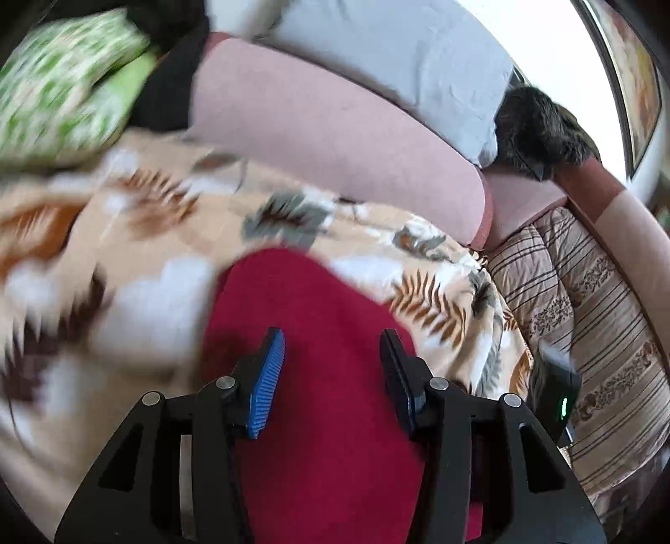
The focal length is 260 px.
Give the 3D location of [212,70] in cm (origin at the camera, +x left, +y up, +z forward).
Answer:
(16.6, 28.2, 24.5)

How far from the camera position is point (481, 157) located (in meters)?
0.59

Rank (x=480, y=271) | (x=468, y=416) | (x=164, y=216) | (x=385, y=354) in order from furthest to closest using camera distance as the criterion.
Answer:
1. (x=480, y=271)
2. (x=164, y=216)
3. (x=385, y=354)
4. (x=468, y=416)

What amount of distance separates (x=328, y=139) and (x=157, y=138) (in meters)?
0.24

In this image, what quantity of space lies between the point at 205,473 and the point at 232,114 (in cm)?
36.6

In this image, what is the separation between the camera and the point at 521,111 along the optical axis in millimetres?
474

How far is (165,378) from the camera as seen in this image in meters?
0.14

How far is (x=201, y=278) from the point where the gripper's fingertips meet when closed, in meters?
0.14

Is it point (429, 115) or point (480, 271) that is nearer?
point (429, 115)

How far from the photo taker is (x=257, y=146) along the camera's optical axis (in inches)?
12.21

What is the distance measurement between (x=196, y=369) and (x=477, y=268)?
1.892 feet

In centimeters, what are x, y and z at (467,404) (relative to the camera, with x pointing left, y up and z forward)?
(-4.5, -4.3, 6.9)

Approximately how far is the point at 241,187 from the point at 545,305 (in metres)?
0.67

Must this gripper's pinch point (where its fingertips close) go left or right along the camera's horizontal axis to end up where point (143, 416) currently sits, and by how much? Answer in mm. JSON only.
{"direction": "left", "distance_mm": 59}

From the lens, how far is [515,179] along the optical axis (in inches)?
23.37

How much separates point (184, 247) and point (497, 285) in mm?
650

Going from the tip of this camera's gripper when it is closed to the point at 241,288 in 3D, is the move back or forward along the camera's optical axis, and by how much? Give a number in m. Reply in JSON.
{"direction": "forward", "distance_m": 0.037}

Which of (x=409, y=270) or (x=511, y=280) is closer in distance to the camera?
(x=409, y=270)

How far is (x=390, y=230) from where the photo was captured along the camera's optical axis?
1.395ft

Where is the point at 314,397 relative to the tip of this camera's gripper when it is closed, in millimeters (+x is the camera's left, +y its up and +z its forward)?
(11, -43, 18)

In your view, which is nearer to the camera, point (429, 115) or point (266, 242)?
point (266, 242)

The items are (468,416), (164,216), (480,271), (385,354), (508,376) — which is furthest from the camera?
(480,271)

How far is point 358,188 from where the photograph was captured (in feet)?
1.27

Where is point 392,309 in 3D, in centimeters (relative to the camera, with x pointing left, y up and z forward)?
(-7.5, -4.4, 31.1)

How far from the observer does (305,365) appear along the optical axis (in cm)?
15.8

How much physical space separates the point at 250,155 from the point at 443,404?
0.35 meters

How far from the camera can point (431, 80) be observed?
393 millimetres
